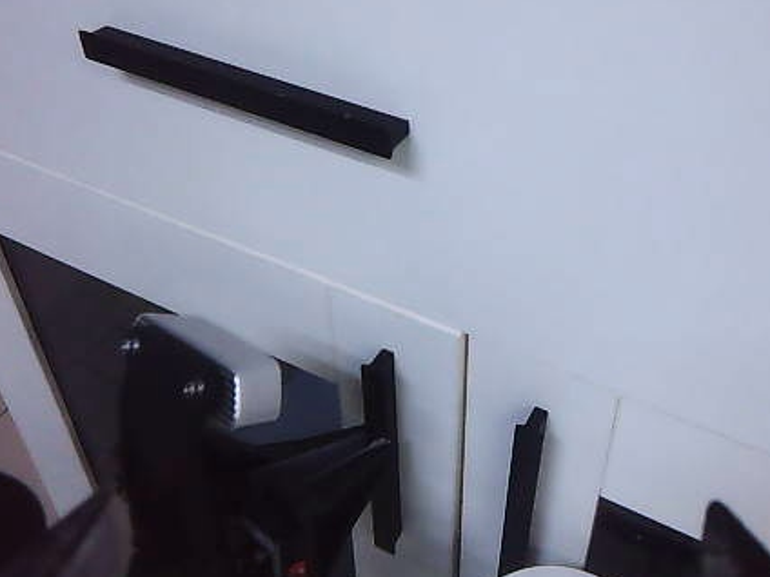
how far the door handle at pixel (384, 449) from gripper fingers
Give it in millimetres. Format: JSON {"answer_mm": 312}
